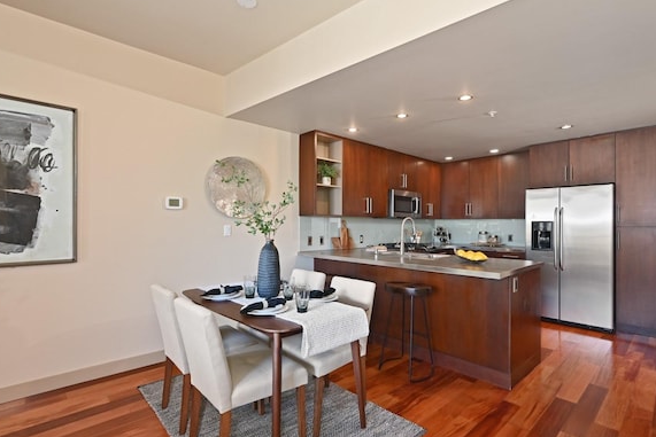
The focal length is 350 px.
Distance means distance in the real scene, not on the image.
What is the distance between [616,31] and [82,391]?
167 inches

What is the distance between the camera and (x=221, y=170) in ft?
11.6

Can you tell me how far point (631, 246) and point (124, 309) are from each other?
17.2ft

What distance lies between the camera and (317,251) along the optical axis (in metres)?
4.21

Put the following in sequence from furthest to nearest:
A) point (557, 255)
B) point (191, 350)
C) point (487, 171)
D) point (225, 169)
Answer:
point (487, 171) → point (557, 255) → point (225, 169) → point (191, 350)

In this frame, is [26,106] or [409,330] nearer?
[26,106]

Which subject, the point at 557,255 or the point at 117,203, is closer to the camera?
the point at 117,203

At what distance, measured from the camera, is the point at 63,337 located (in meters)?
2.65

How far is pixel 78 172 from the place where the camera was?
2717 mm

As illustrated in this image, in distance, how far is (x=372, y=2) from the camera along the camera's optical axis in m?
2.21

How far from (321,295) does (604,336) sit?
357 cm

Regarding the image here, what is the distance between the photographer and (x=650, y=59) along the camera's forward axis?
88.5 inches

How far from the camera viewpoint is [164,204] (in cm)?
317

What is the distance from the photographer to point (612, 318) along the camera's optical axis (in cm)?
388

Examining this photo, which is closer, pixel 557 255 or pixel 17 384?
pixel 17 384

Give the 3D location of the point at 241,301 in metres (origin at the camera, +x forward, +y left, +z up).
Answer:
(2.27, 0.57, -0.55)

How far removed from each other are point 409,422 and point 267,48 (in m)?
3.00

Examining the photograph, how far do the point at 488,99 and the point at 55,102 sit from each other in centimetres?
347

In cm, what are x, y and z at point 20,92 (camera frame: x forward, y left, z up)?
(251, 220, 90)

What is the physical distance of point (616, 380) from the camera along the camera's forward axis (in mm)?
2709

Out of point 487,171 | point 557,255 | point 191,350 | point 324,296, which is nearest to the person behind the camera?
point 191,350

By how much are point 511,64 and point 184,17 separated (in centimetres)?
232

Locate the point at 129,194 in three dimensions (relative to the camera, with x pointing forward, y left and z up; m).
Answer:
(2.97, 1.69, 0.20)
